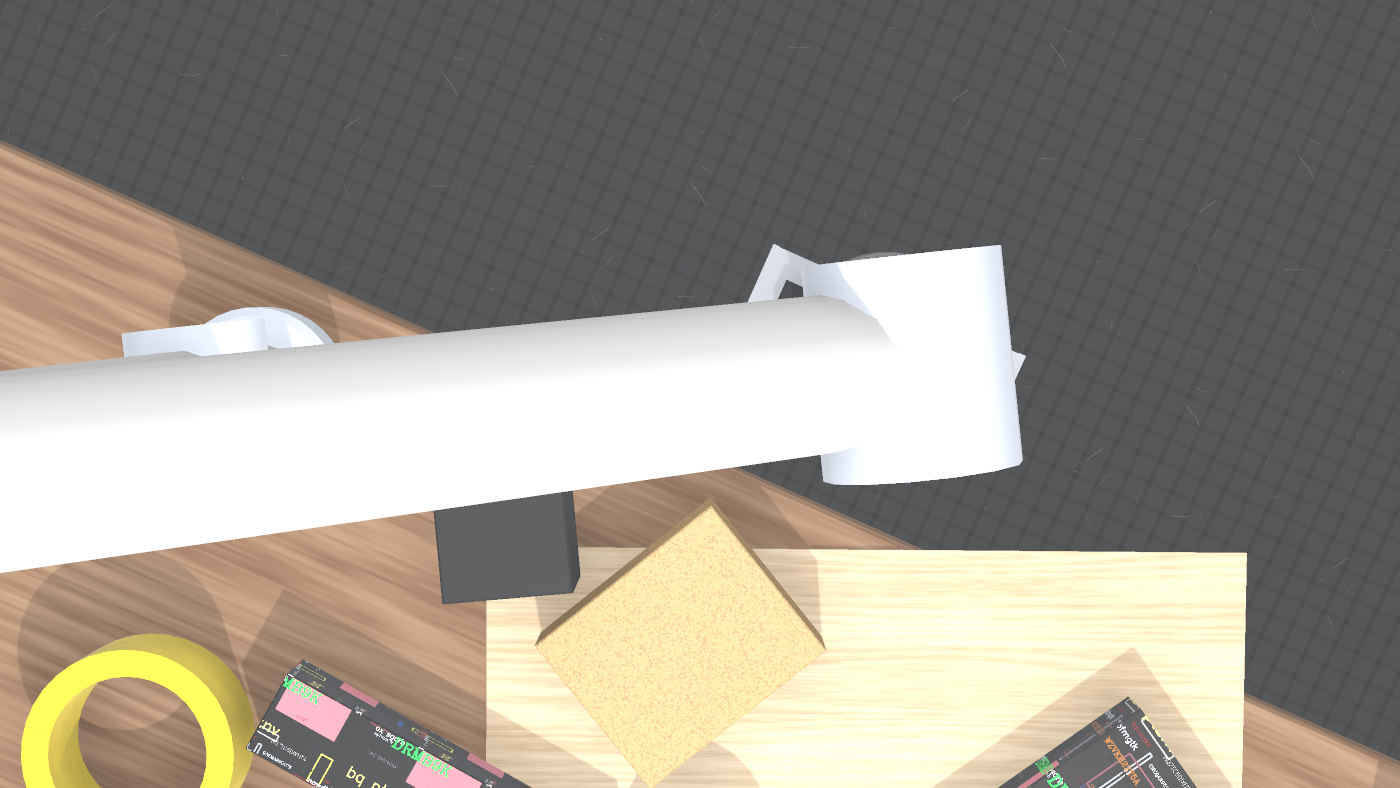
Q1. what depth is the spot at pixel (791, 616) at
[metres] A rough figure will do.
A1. 1.00

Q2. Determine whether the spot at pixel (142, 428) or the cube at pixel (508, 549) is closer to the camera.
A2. spot at pixel (142, 428)

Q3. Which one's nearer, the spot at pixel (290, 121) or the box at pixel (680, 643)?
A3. box at pixel (680, 643)

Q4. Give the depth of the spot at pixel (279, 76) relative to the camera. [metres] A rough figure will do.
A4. 1.89

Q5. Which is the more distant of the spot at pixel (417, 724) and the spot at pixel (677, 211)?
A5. spot at pixel (677, 211)

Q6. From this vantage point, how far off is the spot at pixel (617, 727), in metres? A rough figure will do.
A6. 1.00

